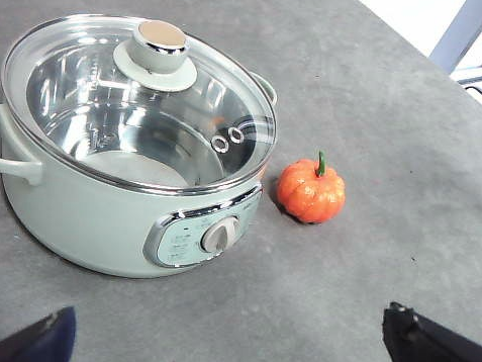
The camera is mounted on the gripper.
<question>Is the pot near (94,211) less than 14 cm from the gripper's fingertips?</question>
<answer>no</answer>
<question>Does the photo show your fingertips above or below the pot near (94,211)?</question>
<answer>below</answer>
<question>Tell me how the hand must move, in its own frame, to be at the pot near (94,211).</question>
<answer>left 10.7 cm, down 4.3 cm and forward 22.5 cm</answer>
